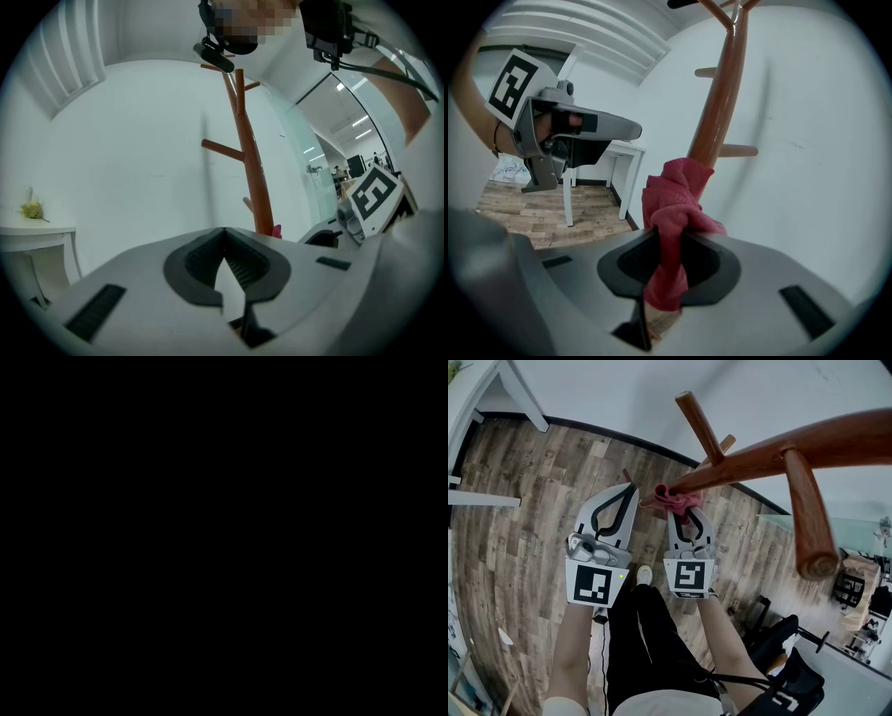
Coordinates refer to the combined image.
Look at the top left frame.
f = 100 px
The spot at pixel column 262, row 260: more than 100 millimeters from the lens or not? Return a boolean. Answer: false
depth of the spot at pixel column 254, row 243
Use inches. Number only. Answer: 3.1
